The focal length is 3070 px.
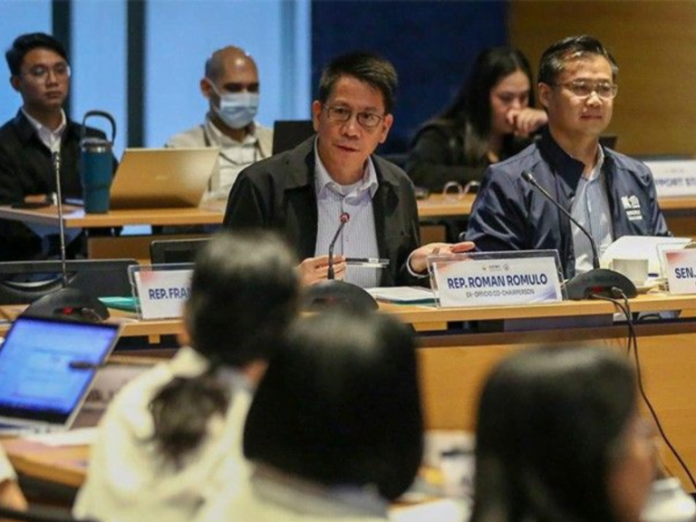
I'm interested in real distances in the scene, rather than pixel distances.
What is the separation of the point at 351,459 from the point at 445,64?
14762 mm

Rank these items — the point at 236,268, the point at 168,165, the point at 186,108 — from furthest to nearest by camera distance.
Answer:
the point at 186,108 → the point at 168,165 → the point at 236,268

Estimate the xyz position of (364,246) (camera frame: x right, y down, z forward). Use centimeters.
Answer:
(4, -4, 782)

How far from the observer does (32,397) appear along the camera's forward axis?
523cm

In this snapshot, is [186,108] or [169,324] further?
[186,108]

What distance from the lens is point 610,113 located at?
8.12 m

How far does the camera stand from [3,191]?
1121 centimetres

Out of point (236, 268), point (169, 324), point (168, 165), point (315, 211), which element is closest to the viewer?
point (236, 268)

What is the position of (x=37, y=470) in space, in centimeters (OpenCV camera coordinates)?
(-48, 33, 479)

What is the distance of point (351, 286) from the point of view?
652 cm

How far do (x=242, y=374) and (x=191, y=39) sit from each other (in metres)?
13.5

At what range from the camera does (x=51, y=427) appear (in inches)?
204

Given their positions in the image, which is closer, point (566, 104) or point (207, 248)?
point (207, 248)

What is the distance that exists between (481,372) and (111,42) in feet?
34.7

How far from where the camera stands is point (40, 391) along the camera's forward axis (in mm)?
5242

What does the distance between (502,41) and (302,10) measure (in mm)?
1293

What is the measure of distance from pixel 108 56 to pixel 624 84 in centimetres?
291

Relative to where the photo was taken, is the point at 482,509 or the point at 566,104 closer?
the point at 482,509

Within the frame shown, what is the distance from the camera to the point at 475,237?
312 inches

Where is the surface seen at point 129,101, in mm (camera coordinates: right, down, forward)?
(-1235, -903, 17323)

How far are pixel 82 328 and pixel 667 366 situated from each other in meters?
2.17

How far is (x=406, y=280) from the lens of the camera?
25.4 feet

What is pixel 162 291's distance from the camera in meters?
6.56
